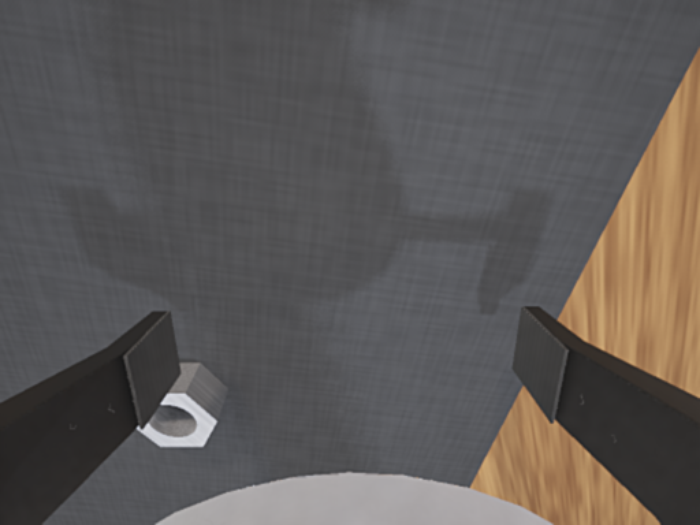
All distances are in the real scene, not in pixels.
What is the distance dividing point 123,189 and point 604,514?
29.3 cm

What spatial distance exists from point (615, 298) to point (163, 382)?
6.37 inches

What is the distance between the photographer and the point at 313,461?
196mm

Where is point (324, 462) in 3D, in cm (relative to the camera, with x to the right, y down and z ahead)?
(-1.3, 10.3, 19.7)

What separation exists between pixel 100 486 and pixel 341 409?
0.484 feet

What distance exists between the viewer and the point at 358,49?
0.344 feet

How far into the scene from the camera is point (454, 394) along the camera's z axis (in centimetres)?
17.0

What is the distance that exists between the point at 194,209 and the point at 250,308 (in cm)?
4.3

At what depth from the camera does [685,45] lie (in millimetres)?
103

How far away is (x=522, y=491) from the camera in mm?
211

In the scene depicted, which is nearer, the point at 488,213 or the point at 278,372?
the point at 488,213

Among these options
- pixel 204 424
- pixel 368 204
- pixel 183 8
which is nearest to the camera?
pixel 183 8

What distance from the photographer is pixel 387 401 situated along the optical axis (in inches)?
6.82

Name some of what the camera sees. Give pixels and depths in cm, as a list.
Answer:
- nut [194,398]: 15.2 cm

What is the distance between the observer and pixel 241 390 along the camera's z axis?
0.563 feet

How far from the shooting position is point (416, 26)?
0.102m

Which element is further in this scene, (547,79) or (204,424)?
(204,424)

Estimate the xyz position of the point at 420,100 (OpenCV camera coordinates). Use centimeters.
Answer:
(2.0, -4.7, 11.1)
